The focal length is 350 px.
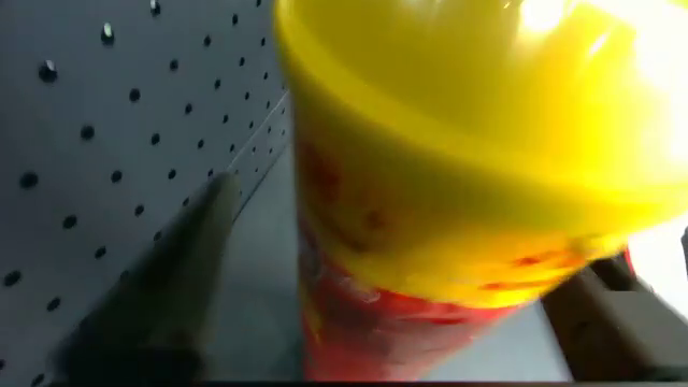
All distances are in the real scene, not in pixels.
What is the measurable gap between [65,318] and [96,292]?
0.016 metres

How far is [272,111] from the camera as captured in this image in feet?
0.987

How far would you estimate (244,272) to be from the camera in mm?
251

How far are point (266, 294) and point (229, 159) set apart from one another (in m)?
0.100

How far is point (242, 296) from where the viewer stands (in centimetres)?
24.0

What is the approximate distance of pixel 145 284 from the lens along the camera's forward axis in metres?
0.078

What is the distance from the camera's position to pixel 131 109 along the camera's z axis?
0.164 meters

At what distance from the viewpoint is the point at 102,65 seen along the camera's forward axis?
143 mm

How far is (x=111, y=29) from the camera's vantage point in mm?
142

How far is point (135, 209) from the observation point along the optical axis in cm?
18.5

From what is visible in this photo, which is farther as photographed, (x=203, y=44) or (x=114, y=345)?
(x=203, y=44)

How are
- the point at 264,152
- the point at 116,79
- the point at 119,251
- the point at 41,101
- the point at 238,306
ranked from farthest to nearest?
the point at 264,152 → the point at 238,306 → the point at 119,251 → the point at 116,79 → the point at 41,101

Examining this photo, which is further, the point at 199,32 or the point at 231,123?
the point at 231,123

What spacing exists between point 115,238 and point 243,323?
0.308 feet

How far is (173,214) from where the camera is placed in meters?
0.215

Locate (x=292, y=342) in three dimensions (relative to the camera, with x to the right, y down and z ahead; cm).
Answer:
(-3.2, 9.0, 22.2)

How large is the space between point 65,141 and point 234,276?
0.459 ft

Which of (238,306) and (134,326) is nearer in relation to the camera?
(134,326)

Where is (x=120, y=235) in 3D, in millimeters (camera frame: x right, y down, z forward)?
(-114, 19, 180)

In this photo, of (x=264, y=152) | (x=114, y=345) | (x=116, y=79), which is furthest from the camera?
(x=264, y=152)

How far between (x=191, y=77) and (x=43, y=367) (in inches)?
6.18

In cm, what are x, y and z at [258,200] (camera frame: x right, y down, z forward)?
(-7.1, 0.1, 29.5)

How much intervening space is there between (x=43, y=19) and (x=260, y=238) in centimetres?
18.1
